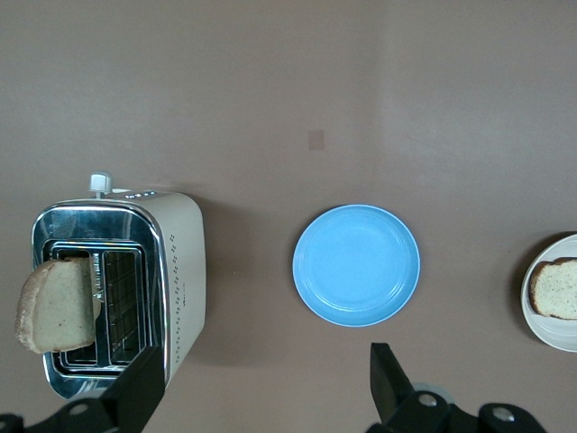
(1) For a two-finger grasp, how wide is the blue plate, in inches?
Solution: About 7.8 in
(2) Find the depth of the blue plate. (in inches)
Solution: About 22.2 in
